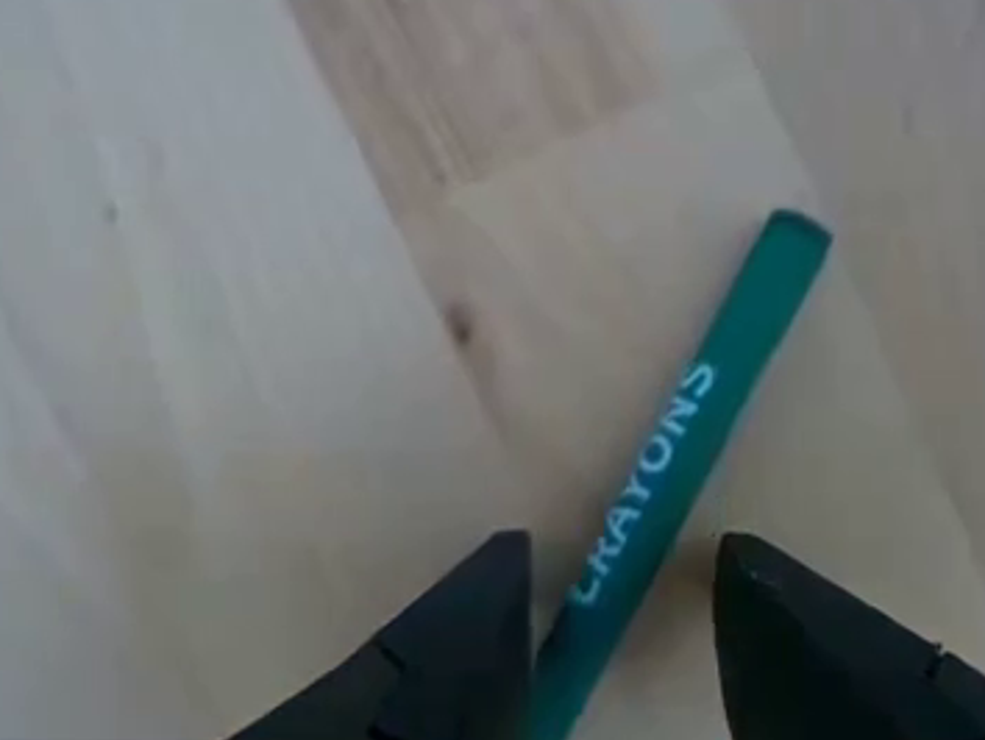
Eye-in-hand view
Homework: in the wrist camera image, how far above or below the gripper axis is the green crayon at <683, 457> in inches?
0.6 inches up.
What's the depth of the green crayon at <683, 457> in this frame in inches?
4.3 inches.
